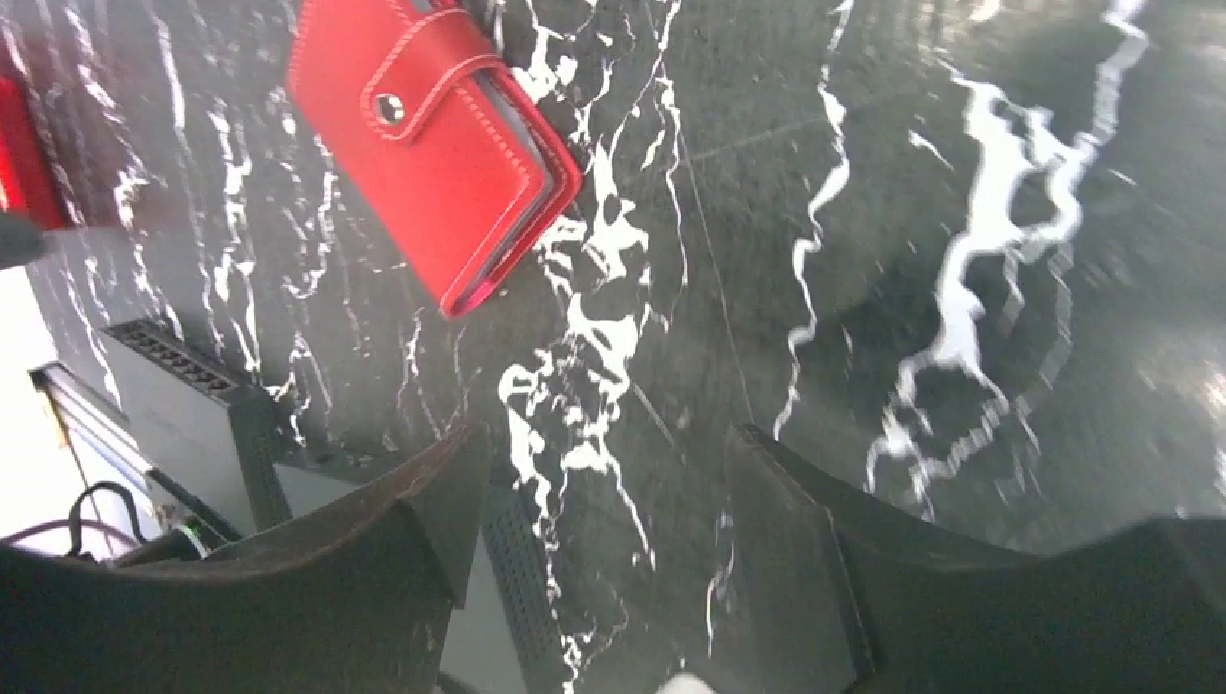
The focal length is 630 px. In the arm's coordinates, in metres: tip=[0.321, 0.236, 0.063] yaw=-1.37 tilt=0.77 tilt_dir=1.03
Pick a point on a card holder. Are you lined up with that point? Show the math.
Card holder: at (448, 151)
Where the gripper would land if it went straight down: (704, 363)
Gap right in the picture ≈ -0.077 m
Gap up in the picture ≈ 0.059 m
Picture right, in the arm's axes = (cos(yaw), sin(yaw)) = (cos(-1.37), sin(-1.37)) = (0.199, -0.980)
Picture up, in the arm's axes = (-sin(yaw), cos(yaw)) = (0.980, 0.199)
Move = gap right × picture right + gap up × picture up = -0.077 × (0.199, -0.980) + 0.059 × (0.980, 0.199) = (0.042, 0.087) m
New position = tip + move = (0.321, 0.236) + (0.042, 0.087) = (0.363, 0.323) m
Length of the move = √(0.042² + 0.087²) = 0.097 m
Lined up (within 0.02 m)? 0.097 ≥ 0.02, so no
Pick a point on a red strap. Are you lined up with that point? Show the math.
Red strap: at (444, 49)
Where the gripper would land if it went straight down: (704, 363)
Gap right in the picture ≈ -0.076 m
Gap up in the picture ≈ 0.087 m
Picture right, in the arm's axes = (cos(yaw), sin(yaw)) = (cos(-1.37), sin(-1.37)) = (0.199, -0.980)
Picture up, in the arm's axes = (-sin(yaw), cos(yaw)) = (0.980, 0.199)
Move = gap right × picture right + gap up × picture up = -0.076 × (0.199, -0.980) + 0.087 × (0.980, 0.199) = (0.070, 0.092) m
New position = tip + move = (0.321, 0.236) + (0.070, 0.092) = (0.391, 0.328) m
Length of the move = √(0.070² + 0.092²) = 0.116 m
Lined up (within 0.02 m)? 0.116 ≥ 0.02, so no
